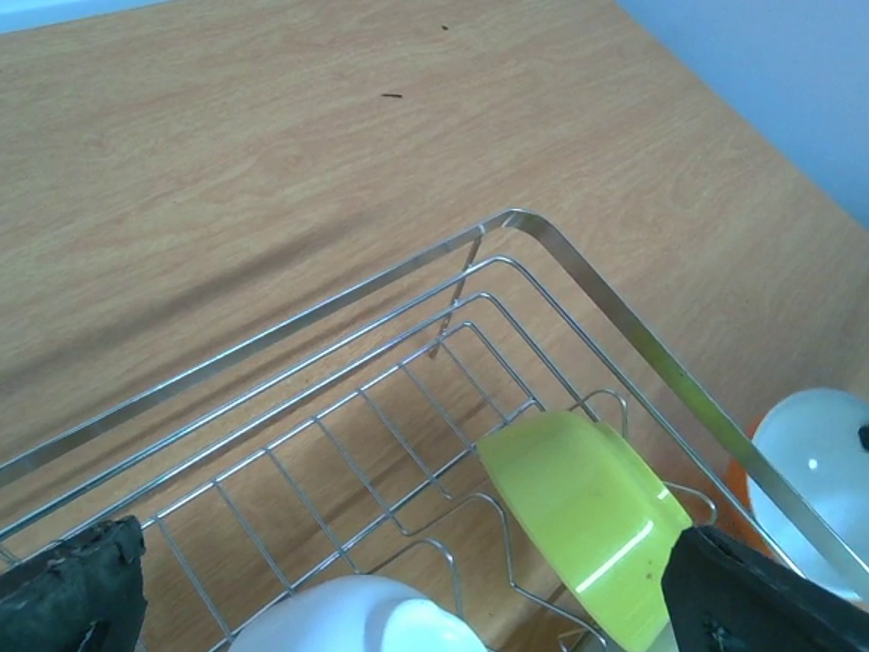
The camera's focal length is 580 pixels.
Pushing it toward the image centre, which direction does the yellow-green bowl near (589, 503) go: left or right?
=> Left.
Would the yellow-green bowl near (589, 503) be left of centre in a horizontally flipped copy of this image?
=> Yes.
